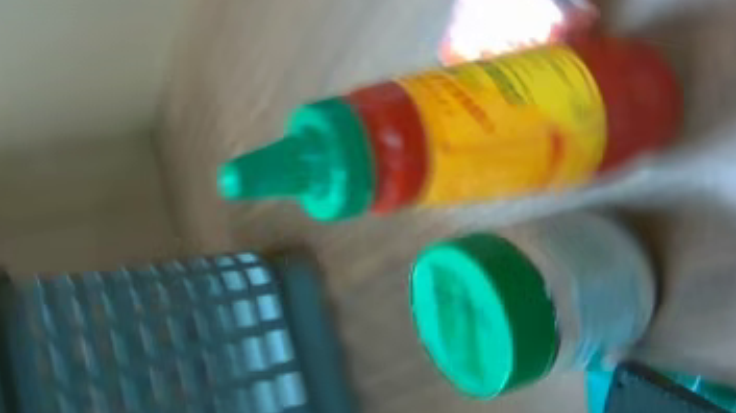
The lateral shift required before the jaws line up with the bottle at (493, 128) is 7.1 centimeters to the right.
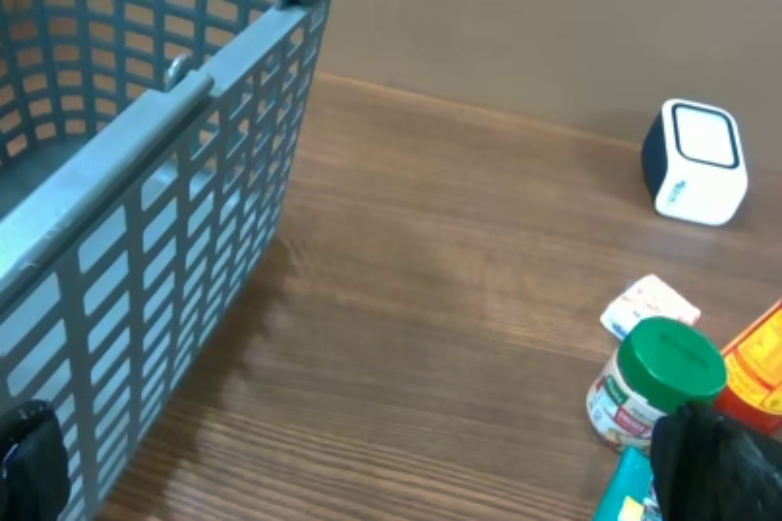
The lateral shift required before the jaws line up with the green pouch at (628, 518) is 16.4 centimeters to the right.
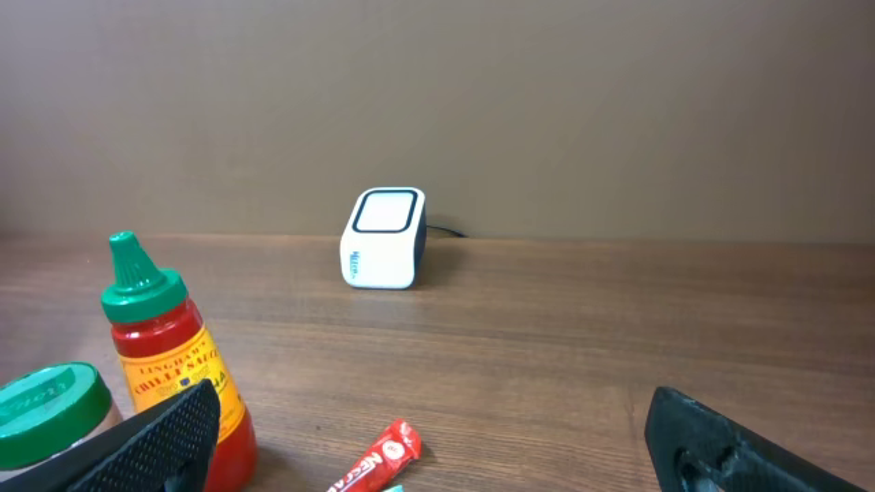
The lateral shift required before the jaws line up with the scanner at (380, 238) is 6.4 centimeters to the left.
